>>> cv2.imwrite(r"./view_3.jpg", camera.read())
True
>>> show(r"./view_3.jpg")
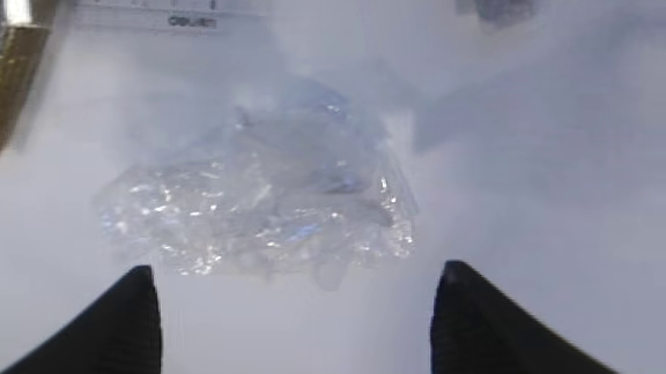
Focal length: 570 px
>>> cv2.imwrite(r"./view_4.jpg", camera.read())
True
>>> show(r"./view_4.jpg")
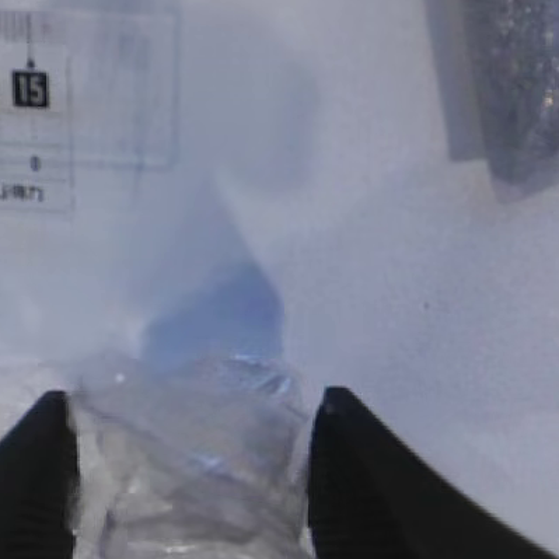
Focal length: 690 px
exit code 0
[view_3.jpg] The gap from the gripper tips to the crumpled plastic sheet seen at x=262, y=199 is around 6.2 centimetres.
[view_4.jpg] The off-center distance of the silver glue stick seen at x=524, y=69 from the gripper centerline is 4.7 centimetres right.
